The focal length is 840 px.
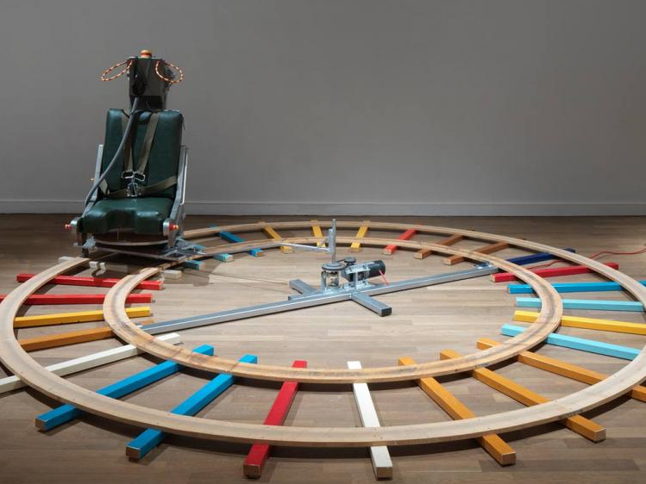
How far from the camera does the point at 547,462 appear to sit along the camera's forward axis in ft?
9.11

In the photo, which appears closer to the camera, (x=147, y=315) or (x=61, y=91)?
(x=147, y=315)

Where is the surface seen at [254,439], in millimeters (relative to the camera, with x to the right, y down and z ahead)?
(-230, 663, 2870)

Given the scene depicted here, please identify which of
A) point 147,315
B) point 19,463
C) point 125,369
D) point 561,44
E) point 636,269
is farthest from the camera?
point 561,44

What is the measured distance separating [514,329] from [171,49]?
14.3 ft

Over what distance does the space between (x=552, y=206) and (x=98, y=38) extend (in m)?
4.15

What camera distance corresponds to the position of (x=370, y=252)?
5796 millimetres

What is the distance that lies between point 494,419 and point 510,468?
0.23 metres

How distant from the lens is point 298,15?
7.06 meters

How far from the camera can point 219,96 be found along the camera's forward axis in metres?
7.19

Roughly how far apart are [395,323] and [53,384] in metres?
1.67

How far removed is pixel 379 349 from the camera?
153 inches

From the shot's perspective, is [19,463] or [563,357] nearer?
[19,463]

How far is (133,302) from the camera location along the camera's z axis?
461cm

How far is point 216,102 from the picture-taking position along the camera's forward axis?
7206 mm

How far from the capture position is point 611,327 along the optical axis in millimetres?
4031

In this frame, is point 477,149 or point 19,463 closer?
point 19,463

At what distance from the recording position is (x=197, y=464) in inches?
111

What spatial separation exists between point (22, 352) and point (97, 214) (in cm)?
158

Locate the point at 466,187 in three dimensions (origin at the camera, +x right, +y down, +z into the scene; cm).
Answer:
(125, -48, 723)

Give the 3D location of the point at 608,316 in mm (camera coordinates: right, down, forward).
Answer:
(1483, 388, 4316)

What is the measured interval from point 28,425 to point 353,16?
16.0 feet

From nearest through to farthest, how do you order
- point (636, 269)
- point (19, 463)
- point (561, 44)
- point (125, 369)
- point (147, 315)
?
point (19, 463) < point (125, 369) < point (147, 315) < point (636, 269) < point (561, 44)
